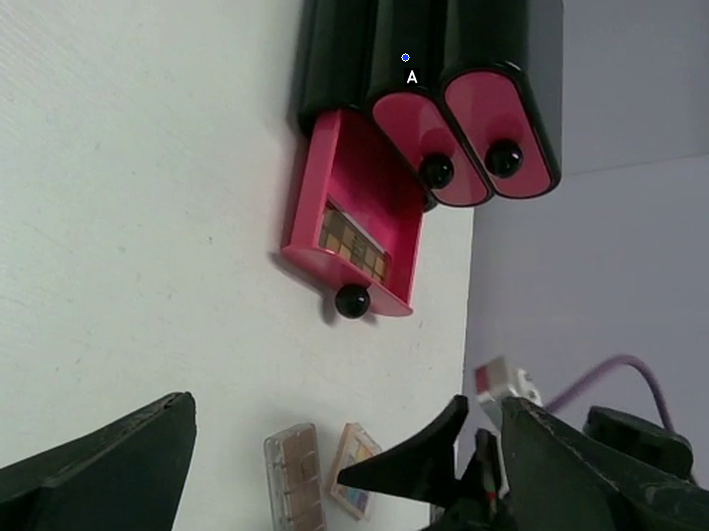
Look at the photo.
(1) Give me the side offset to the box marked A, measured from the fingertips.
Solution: Right 3.2cm
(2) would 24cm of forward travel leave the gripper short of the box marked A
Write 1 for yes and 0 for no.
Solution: 1
